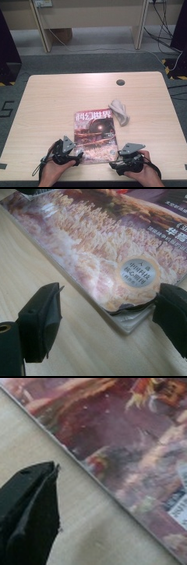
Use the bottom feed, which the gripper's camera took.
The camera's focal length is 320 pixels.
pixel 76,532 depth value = 12.5 cm
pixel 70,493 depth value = 13.2 cm
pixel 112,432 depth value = 13.4 cm
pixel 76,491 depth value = 13.2 cm
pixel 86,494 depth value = 13.0 cm
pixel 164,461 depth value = 12.6 cm
